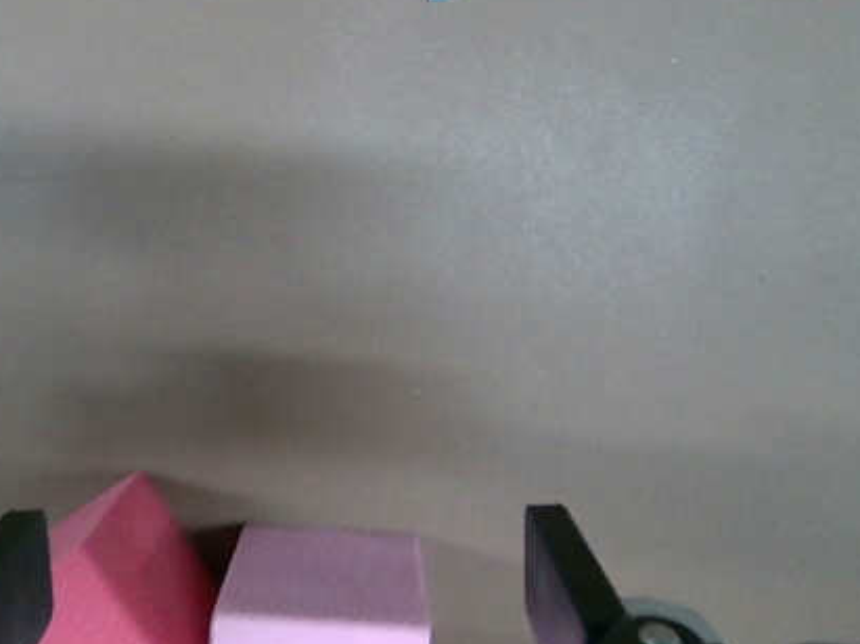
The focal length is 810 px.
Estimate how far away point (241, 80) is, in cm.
27.6
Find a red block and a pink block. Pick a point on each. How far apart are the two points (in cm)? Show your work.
Red block: at (111, 607), depth ≈ 22.5 cm
Pink block: at (317, 619), depth ≈ 22.5 cm
Gap across the image ≈ 5.7 cm
Depth gap = 22.5 - 22.5 = 0.0 cm
Total distance = sqrt(gap across the image^2 + depth gap^2) = sqrt(5.7^2 + 0.0^2) = 5.7 cm
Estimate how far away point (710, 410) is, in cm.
27.5
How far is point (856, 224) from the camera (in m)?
0.271
